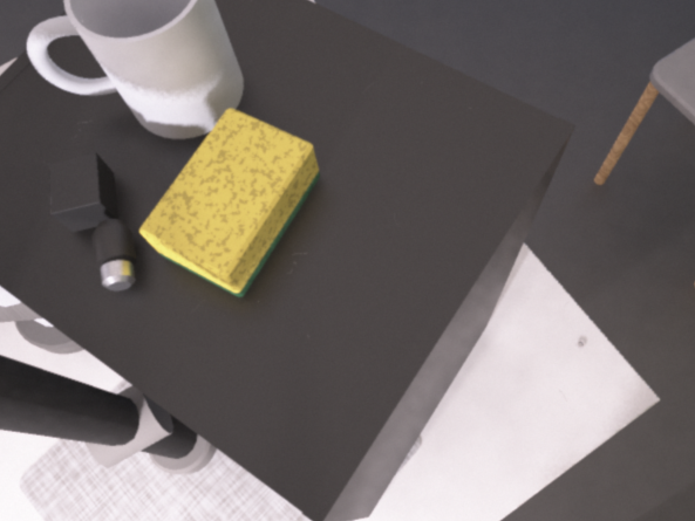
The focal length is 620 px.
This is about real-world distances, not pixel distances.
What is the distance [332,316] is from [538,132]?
166mm

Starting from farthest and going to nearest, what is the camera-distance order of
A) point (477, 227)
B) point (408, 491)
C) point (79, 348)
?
point (79, 348)
point (408, 491)
point (477, 227)

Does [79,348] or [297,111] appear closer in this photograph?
[297,111]

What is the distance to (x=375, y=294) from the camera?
340mm

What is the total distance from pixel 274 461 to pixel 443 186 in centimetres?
17.9

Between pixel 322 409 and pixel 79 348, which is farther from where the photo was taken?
pixel 79 348

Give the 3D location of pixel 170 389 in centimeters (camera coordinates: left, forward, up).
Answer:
(9.4, 33.0, -6.8)

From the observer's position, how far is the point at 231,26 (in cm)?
42.0

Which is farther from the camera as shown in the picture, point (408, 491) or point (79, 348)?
point (79, 348)

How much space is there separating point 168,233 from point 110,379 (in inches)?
21.03

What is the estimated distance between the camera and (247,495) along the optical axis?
71.9 centimetres

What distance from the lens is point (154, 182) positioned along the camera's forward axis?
1.243 ft

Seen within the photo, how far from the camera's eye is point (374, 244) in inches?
13.81

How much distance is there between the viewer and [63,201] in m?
0.35

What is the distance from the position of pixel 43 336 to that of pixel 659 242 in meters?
1.50

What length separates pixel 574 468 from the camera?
1.45m

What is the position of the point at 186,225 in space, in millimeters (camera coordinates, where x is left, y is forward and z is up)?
(84, 327, 18)

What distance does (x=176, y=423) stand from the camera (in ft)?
2.16

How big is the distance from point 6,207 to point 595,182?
162.7 centimetres

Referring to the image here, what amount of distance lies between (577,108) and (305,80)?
1.62m

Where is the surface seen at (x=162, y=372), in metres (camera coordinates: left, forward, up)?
(0.099, 0.333, -0.060)

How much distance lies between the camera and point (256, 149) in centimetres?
34.1

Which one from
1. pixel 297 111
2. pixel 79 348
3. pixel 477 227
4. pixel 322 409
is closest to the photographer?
pixel 322 409
